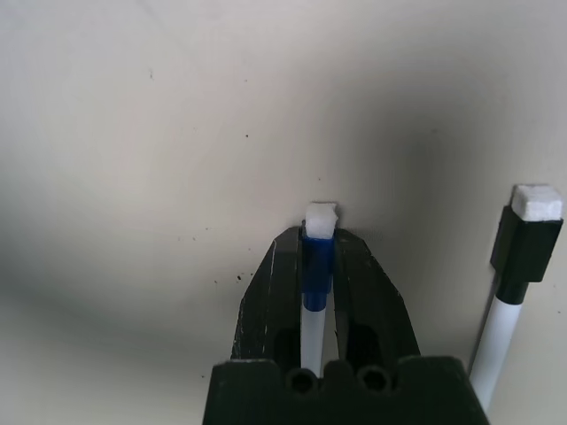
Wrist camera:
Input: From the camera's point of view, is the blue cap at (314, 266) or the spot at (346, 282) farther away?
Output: The blue cap at (314, 266).
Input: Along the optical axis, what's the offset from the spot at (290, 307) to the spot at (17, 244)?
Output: Approx. 5.9 centimetres.
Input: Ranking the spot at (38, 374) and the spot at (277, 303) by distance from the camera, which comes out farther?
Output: The spot at (38, 374).
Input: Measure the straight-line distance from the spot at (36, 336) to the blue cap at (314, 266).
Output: Approx. 14.5 centimetres.
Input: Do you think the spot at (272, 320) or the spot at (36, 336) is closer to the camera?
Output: The spot at (272, 320).
